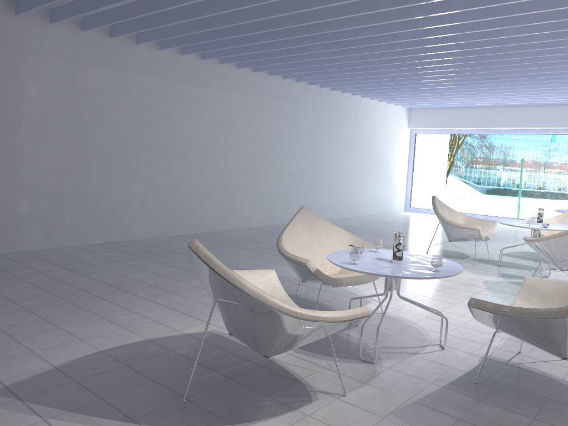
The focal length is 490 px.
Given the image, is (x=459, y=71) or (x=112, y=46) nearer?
(x=112, y=46)

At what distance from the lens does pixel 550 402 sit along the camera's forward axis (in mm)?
2428

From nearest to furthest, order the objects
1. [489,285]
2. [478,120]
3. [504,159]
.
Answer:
[489,285] < [478,120] < [504,159]

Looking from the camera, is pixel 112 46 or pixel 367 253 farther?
pixel 112 46

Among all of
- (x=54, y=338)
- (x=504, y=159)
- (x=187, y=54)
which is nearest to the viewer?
(x=54, y=338)

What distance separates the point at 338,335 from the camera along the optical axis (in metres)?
3.22

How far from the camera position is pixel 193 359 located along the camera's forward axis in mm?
2735

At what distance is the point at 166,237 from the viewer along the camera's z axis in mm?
6649

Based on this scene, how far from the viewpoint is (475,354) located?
119 inches

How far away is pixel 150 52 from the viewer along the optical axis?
246 inches

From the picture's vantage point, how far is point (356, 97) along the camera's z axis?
9.91 metres

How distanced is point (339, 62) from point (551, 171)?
7.27 m

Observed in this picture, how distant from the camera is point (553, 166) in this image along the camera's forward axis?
37.2ft

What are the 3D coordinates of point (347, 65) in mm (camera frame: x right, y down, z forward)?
(900, -2094, 6969)

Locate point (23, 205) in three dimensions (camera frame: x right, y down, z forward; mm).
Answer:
(-2808, -81, 5293)

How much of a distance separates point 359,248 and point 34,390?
199 cm

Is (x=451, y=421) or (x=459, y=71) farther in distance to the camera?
(x=459, y=71)

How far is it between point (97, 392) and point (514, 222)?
497 cm

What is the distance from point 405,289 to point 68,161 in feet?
13.0

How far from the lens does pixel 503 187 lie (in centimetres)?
1206

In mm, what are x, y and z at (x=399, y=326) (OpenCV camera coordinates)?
(808, 801, 3455)

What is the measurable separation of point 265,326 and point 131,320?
152cm

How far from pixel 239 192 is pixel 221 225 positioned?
24.1 inches
